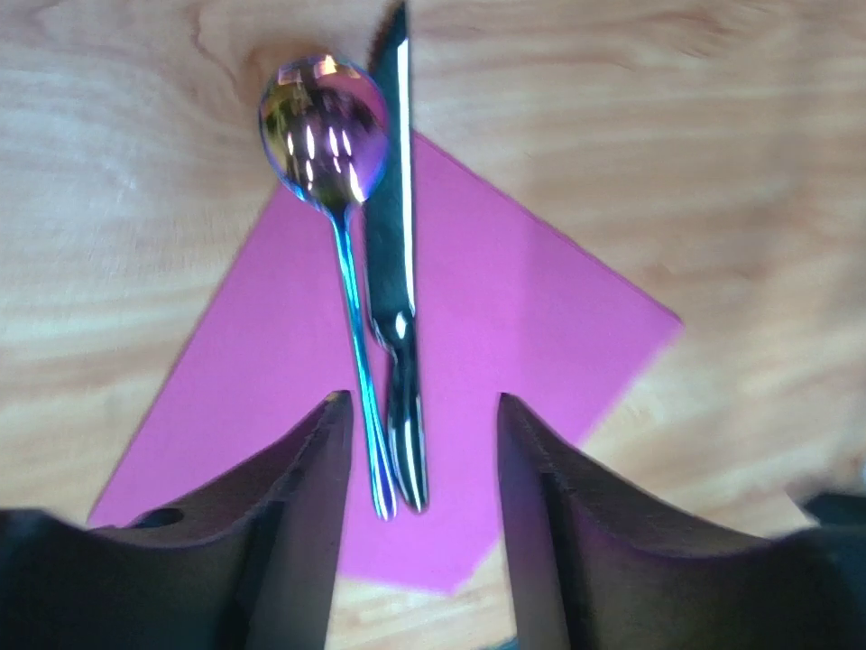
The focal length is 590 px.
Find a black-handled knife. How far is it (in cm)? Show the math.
Location: (389, 208)
Endpoints: (367, 259), (413, 257)
Span in the image = √((413 − 367)² + (259 − 257)²) = 46 px
True span ≈ 1.7 cm
Distance from the camera = focal length × true span ÷ span in the image = 590 × 1.7 ÷ 46 = 21.8 cm
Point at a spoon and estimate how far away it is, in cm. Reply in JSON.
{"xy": [321, 105], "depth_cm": 16.3}
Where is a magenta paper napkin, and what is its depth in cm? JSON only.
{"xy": [541, 330], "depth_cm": 26.0}
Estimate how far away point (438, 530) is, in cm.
30.8
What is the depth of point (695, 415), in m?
0.331
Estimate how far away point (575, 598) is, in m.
0.063
